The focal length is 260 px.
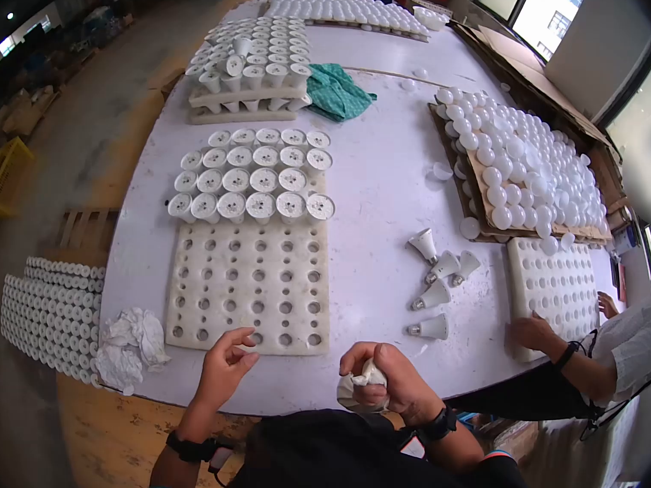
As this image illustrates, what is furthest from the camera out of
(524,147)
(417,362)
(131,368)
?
(524,147)

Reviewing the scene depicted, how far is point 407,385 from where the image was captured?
0.244m

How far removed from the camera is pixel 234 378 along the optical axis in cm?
32.6

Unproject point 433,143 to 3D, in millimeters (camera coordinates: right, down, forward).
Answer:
(384, -352, 829)

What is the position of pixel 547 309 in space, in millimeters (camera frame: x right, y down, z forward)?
(678, 197, 567)

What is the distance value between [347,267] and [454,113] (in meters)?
0.653

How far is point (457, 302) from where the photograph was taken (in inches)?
24.84

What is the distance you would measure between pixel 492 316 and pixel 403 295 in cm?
29.5

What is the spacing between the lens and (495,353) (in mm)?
578

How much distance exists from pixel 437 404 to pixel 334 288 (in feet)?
1.234

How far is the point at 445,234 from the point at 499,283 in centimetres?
23.2

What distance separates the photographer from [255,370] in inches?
19.85

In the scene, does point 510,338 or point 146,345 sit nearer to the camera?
point 146,345

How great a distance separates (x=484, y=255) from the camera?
2.264ft

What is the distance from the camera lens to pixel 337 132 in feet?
2.597

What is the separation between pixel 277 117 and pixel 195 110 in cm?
28.9

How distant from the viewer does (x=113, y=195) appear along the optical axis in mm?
1294

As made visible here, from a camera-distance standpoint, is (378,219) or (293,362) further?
(378,219)

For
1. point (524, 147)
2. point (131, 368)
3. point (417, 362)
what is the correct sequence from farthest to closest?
point (524, 147)
point (417, 362)
point (131, 368)

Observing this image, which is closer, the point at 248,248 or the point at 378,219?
the point at 248,248

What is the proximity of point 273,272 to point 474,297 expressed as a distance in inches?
21.27

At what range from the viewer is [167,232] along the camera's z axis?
1.999 feet

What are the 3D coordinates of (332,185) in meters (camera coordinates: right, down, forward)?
(0.019, -0.159, 0.705)
